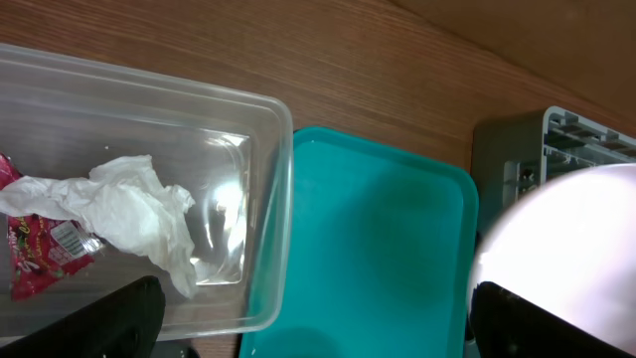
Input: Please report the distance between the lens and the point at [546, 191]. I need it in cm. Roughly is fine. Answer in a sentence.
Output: From the viewpoint of this photo, the point at [546, 191] is 23 centimetres away.
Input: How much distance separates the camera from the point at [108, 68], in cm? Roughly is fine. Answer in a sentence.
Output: Relative to the camera, the point at [108, 68] sits at a depth of 22 centimetres.
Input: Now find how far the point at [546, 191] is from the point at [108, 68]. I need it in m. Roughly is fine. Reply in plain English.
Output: Straight-line distance, the point at [108, 68] to the point at [546, 191]: 0.32 metres.
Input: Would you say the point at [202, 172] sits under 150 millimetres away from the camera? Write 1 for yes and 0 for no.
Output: 0
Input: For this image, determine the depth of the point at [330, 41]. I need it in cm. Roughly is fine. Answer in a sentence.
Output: From where the picture was taken, the point at [330, 41] is about 41 centimetres away.
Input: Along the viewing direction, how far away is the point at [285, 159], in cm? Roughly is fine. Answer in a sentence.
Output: The distance between the lens and the point at [285, 159] is 26 centimetres.
